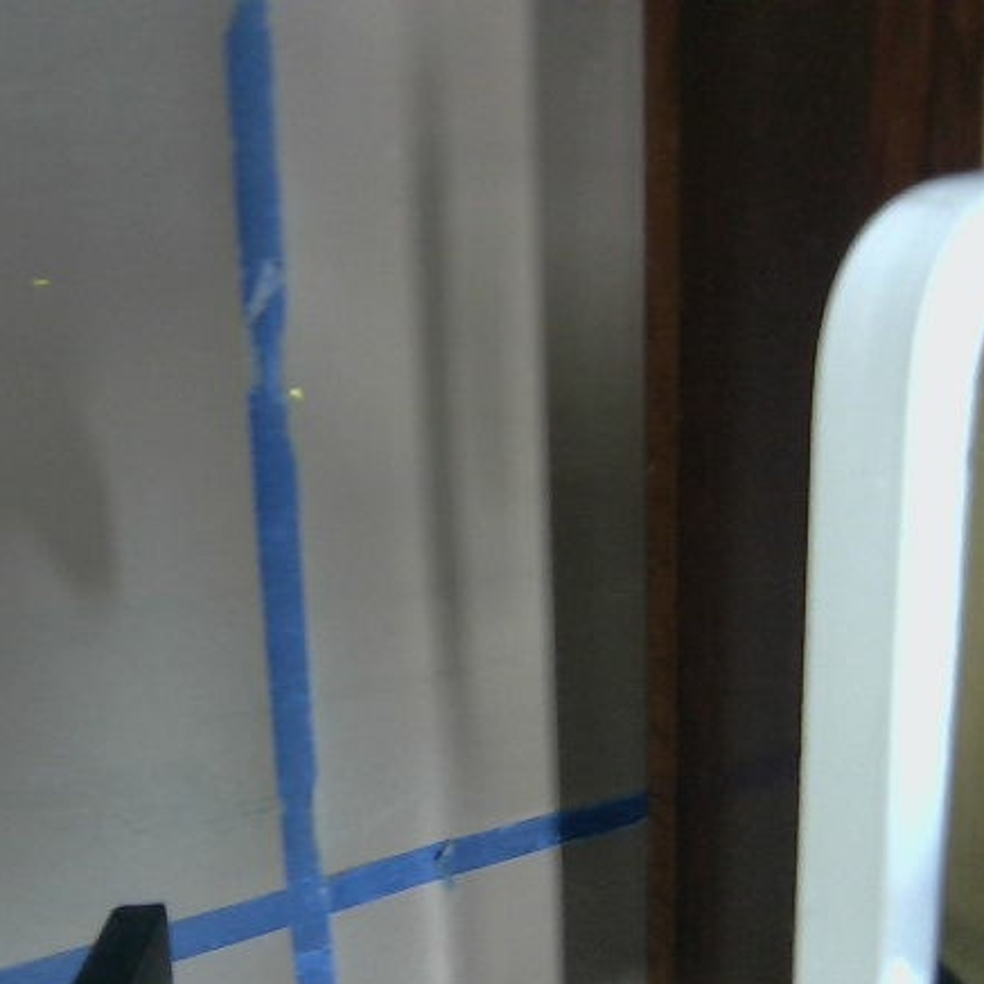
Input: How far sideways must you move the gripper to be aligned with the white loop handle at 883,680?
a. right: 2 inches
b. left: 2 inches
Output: a.
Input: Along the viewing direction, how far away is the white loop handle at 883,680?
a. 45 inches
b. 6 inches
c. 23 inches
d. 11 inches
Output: b.
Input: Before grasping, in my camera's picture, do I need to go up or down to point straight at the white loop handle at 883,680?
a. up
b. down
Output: a.
